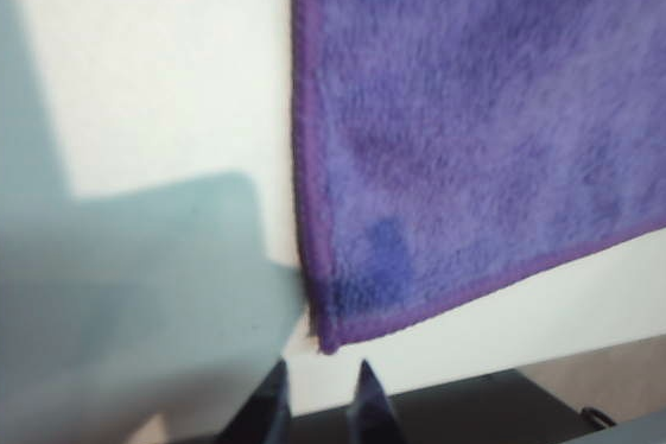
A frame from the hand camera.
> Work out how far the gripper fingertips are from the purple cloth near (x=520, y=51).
8.6 cm.
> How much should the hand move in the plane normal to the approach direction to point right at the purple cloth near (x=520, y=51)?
Right by 4.3 cm, up by 4.1 cm.
